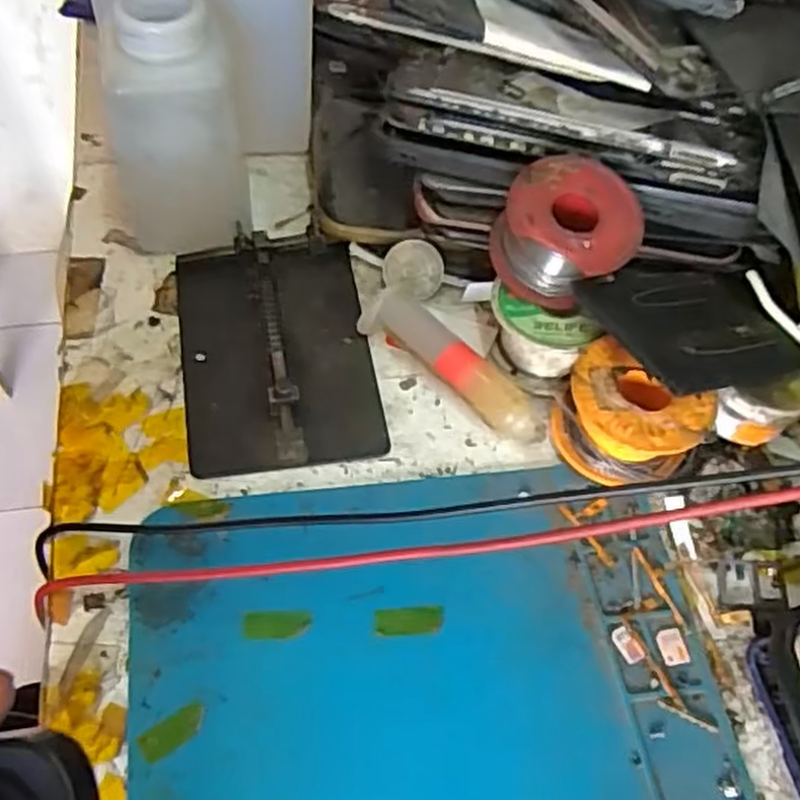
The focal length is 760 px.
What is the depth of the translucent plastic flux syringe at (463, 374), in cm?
31.3
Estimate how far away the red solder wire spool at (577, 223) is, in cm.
30.2
